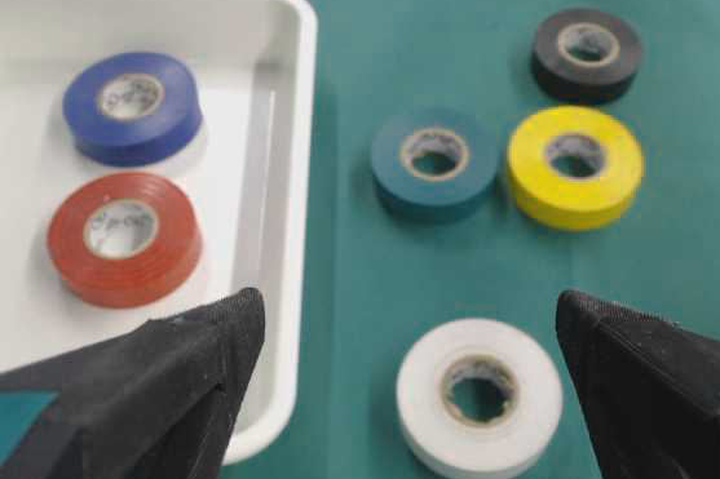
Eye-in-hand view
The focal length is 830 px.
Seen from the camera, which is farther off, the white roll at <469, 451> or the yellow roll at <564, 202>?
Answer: The yellow roll.
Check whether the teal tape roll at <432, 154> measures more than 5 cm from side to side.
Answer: Yes.
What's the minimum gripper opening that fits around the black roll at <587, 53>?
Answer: 6.4 cm.
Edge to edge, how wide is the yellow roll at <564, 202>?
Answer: 7.4 cm.
